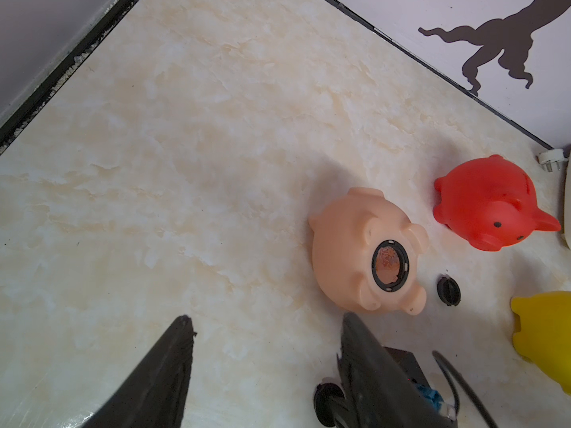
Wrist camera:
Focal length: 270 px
<question>If crop_x is updated from the red piggy bank at (488, 208)'s center x to the peach-pink piggy bank at (368, 244)'s center x, does the crop move toward the right or left?</question>
<answer>Left</answer>
<question>If this photo were placed immediately to the left of another photo, would the red piggy bank at (488, 208) be closer to the join than to this photo's outer edge?</question>
<answer>Yes</answer>
